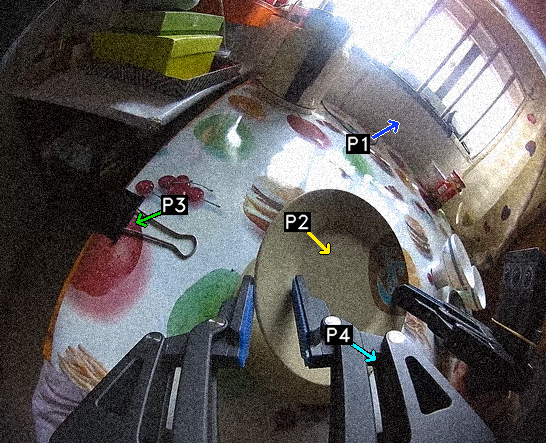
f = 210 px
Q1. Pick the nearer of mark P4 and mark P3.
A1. Out of mark P4 and mark P3, closest to the camera is mark P4.

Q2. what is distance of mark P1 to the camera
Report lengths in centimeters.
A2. From the lens, mark P1 is about 57.3 cm away.

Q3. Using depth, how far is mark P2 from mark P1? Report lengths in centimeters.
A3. The actual distance between mark P2 and mark P1 is close to 69.7 cm.

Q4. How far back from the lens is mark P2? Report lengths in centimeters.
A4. The camera sees mark P2 at a depth of 15.5 cm.

